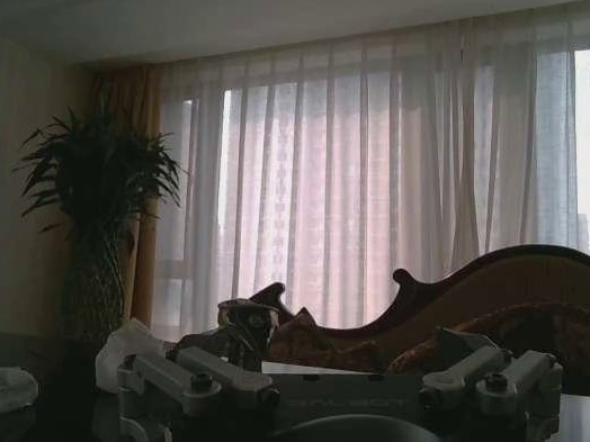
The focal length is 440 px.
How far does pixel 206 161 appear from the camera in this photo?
2.887m

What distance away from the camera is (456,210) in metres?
2.286

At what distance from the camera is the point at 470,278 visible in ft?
5.417

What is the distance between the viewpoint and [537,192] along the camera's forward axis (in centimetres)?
217.5

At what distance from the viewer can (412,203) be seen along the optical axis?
2.373 meters

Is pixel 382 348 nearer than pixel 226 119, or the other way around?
pixel 382 348

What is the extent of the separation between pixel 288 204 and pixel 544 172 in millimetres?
1382

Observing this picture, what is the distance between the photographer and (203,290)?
9.063ft

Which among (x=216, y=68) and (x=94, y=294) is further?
(x=216, y=68)

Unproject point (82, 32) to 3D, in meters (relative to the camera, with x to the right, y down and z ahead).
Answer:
(-1.182, -1.057, 2.523)

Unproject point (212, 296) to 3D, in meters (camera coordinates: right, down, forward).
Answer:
(-0.504, 0.465, 2.719)

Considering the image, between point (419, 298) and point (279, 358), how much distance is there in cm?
61.2

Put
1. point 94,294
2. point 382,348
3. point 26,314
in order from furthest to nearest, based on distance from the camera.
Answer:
point 26,314 > point 94,294 > point 382,348

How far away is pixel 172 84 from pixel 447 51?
1796 mm

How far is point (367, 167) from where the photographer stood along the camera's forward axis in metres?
2.490

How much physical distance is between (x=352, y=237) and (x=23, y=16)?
6.887 ft

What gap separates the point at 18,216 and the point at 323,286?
1.846 m

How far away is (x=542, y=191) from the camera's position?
2.169m

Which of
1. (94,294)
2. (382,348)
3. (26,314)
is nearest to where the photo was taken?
(382,348)

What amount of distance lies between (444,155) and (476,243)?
0.502m

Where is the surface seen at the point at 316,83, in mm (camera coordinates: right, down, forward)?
(137, -828, 2678)

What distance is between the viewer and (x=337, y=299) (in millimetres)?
2449

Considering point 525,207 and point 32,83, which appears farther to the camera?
point 32,83
